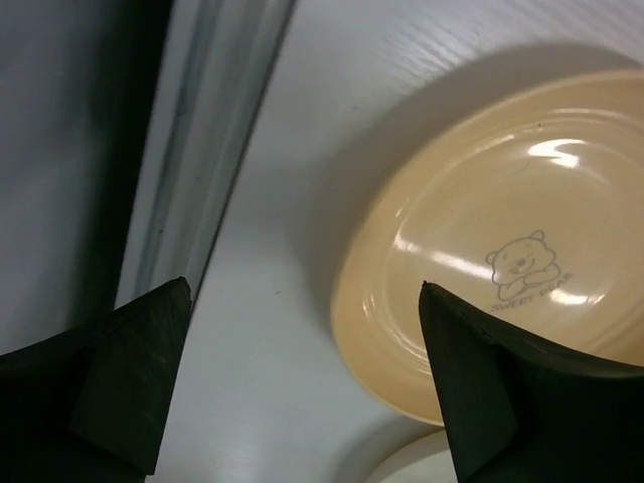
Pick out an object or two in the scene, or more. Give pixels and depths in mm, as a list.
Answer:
- metal rail (192, 171): 175 mm
- orange plate (502, 252): 197 mm

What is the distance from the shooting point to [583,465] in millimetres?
62

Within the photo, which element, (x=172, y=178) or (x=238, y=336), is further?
(x=238, y=336)

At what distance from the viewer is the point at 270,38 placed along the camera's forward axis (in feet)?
0.478

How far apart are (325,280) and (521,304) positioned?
11.0cm

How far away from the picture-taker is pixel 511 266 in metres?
0.202

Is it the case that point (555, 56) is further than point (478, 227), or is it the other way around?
point (478, 227)

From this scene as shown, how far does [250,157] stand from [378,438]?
217 millimetres

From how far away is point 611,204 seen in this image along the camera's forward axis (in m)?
0.185

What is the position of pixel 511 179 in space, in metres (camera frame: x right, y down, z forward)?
(0.084, -0.028, 0.176)

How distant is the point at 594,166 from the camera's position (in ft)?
0.574

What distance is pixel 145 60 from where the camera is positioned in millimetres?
169

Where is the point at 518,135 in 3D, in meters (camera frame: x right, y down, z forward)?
(0.082, -0.045, 0.166)

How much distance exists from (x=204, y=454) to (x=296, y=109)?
0.249 m

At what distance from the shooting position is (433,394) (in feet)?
0.822

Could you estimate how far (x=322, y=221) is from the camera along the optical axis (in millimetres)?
184

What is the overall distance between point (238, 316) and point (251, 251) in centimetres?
4.3

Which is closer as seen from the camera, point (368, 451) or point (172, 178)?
point (172, 178)
